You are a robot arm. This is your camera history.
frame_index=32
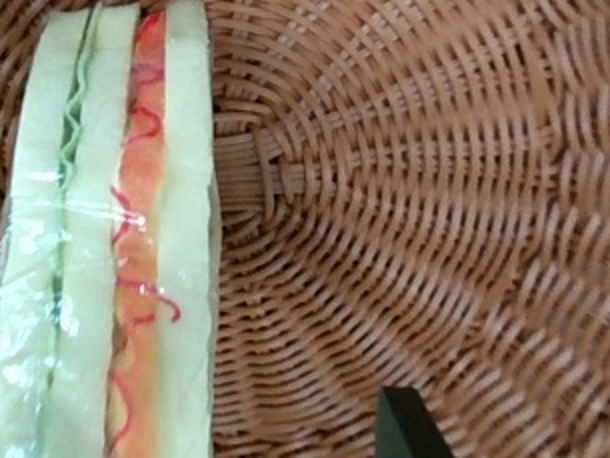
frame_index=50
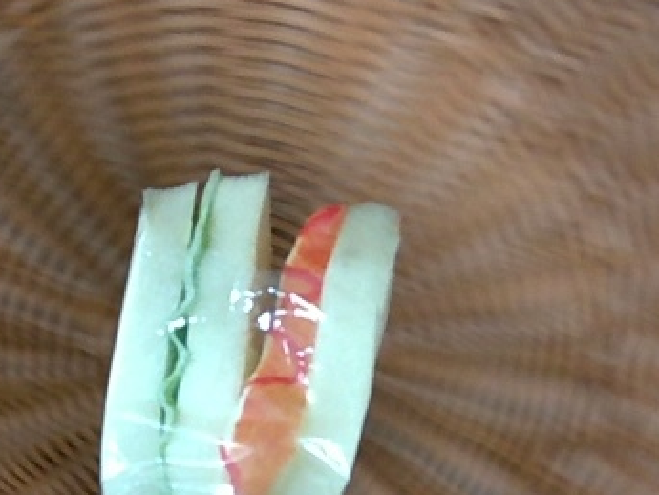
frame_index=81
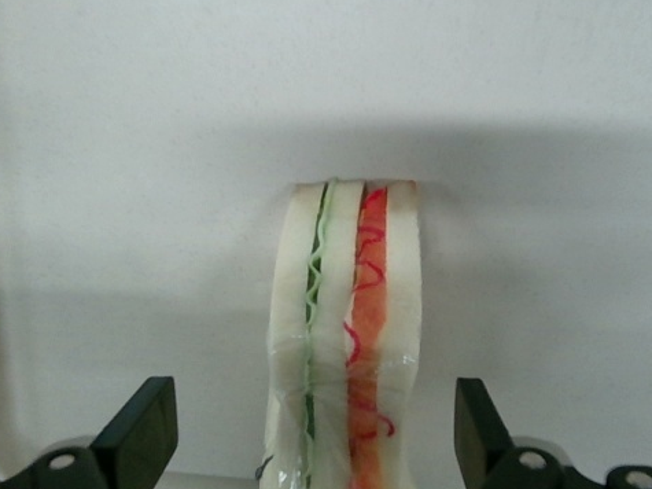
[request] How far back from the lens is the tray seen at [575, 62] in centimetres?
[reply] 18.2 cm
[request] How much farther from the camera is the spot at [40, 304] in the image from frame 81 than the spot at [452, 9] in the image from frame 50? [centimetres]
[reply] 3.4 cm
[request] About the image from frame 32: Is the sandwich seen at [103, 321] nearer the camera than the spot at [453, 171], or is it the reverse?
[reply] The sandwich seen at [103, 321]
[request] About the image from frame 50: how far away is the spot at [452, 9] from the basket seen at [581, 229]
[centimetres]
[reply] 7.0 cm
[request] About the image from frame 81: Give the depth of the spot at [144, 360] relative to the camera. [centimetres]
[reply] 23.9 cm
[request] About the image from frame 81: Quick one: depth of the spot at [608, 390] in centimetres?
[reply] 22.8 cm
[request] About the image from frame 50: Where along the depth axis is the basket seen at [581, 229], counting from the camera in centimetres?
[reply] 21.4 cm
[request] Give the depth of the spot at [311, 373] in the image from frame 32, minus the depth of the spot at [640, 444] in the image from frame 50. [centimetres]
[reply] 7.1 cm
